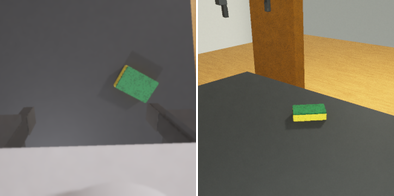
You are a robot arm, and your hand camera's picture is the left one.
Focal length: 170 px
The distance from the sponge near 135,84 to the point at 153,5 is 19.5 centimetres.
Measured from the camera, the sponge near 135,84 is 46.7 centimetres away.
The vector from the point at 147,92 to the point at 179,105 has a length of 12.4 centimetres.
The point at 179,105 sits 53.4 centimetres from the camera.
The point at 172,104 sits 53.0 centimetres from the camera.
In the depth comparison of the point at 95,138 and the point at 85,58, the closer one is the point at 85,58.
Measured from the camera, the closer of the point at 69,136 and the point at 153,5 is the point at 153,5.
